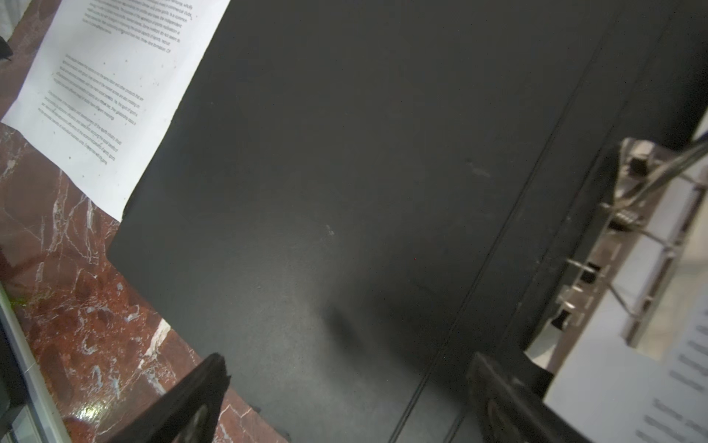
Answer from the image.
How far ahead of the fingertips is the metal spine clip at 597,268, measured along the gripper's pointing direction? Use inches. -> 0.9 in
How should I move — left/right, up/down — so the gripper aims at the metal spine clip at 597,268? Use inches. -> Right: 4.2 in / up: 1.0 in
